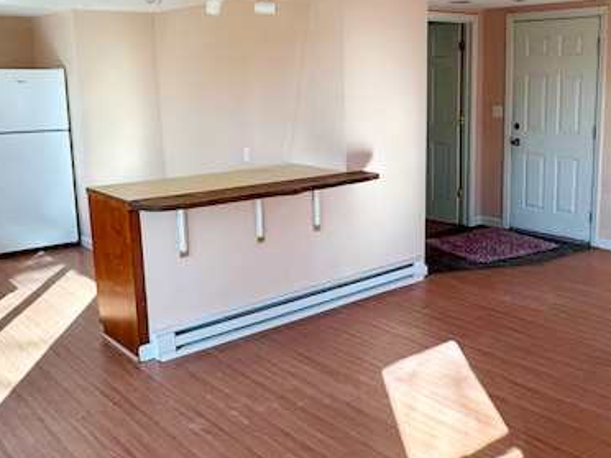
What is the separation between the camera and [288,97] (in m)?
4.83

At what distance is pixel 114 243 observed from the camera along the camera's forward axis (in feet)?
13.2

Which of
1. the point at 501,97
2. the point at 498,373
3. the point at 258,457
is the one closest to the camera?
the point at 258,457

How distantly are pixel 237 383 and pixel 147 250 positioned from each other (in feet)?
2.99

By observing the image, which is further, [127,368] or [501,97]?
[501,97]

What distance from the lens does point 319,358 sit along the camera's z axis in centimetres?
382

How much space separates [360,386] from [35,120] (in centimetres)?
420

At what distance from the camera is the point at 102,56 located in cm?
613

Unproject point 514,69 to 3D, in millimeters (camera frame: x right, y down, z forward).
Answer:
(1982, -1511, 6076)

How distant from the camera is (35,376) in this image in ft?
12.5

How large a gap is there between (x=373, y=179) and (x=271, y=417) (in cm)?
194

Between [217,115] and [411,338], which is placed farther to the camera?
[217,115]

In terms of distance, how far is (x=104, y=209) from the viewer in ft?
13.3

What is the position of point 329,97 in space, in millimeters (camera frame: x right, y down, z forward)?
(166, -893, 4502)

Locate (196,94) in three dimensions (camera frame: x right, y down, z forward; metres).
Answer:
(-0.93, -1.17, 5.89)

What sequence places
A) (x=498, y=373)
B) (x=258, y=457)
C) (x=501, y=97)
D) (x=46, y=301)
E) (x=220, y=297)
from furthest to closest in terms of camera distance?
(x=501, y=97) > (x=46, y=301) > (x=220, y=297) > (x=498, y=373) > (x=258, y=457)

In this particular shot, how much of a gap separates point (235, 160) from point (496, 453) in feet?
11.2

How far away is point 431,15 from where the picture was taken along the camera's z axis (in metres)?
5.90

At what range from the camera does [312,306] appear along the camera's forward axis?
15.0 feet

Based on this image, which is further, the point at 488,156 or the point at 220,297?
the point at 488,156

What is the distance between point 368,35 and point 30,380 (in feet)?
9.46

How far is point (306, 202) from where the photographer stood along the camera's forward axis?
445cm

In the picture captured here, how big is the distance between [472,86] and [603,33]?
1355 millimetres
